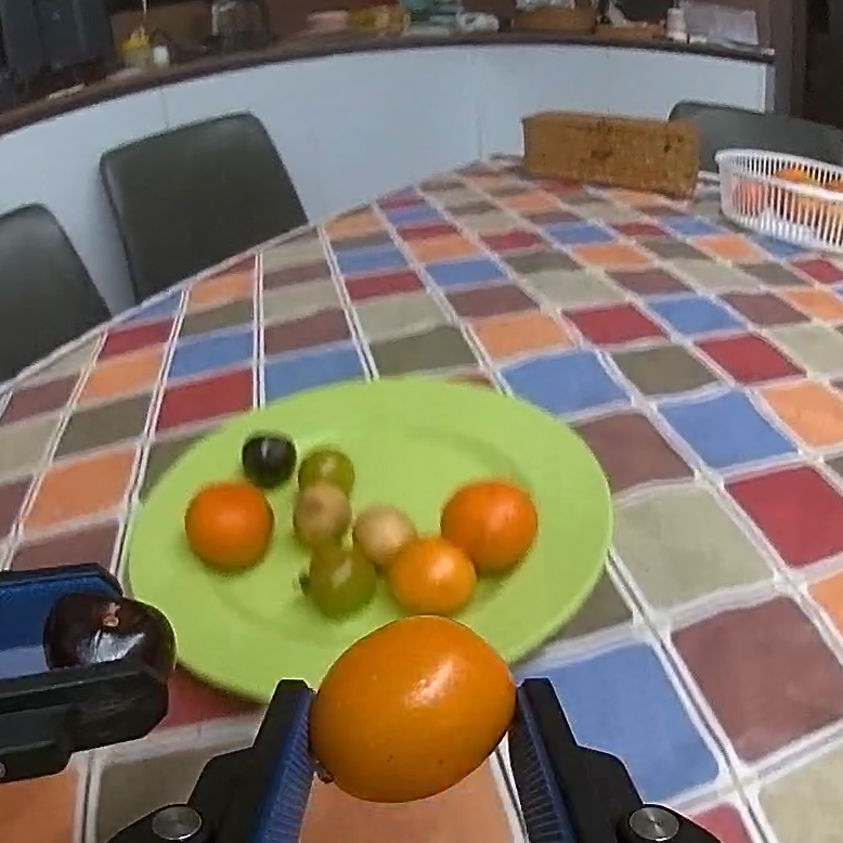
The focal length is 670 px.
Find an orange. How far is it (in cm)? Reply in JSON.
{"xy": [412, 707], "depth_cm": 10.7}
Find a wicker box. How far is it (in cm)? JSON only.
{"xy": [640, 154], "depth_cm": 78.9}
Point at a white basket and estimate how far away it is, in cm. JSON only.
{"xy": [803, 212], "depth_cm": 63.7}
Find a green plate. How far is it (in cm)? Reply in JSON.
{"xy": [417, 438], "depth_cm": 35.6}
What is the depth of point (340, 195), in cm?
145.1
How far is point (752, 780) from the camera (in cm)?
19.6
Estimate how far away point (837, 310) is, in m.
0.49
